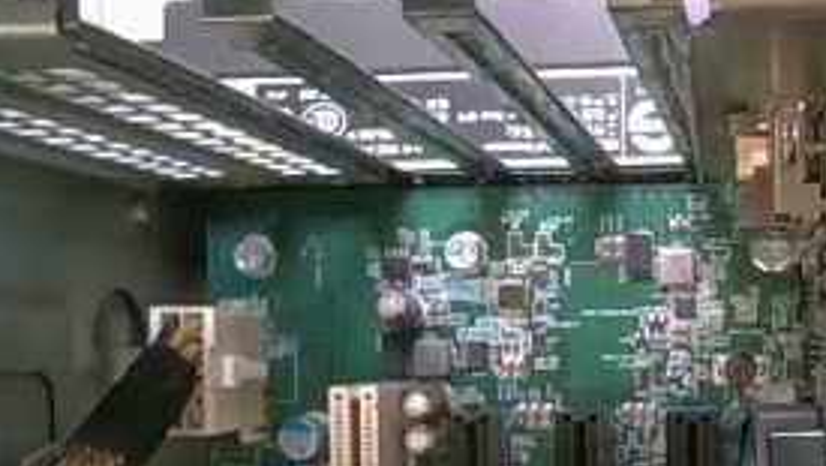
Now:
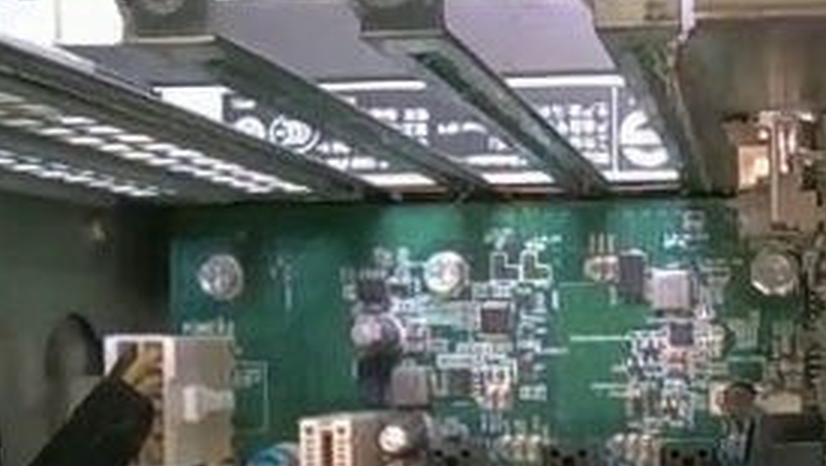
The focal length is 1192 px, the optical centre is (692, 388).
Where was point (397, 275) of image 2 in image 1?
[420, 254]
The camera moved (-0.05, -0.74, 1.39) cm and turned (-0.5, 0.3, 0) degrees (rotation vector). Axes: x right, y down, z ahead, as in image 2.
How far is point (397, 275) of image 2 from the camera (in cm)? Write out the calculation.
Same point in image 1: (420, 254)
Lens distortion: small
Without the rotation = (420, 254) rotated by (0.5, -0.3, 0) degrees = (413, 243)
Disparity in y = 243 − 275 = -32 px
Pixels from centre = 243 − 388 = -145 px
Depth = (focal length × move down − pixels from centre × move ahead) ÷ disparity = (1192 × (-0.74) − (-145) × 1.39) ÷ (-32) = (-882.08 − (-201.55)) ÷ (-32) = -680.53 ÷ (-32) = 21.3 cm
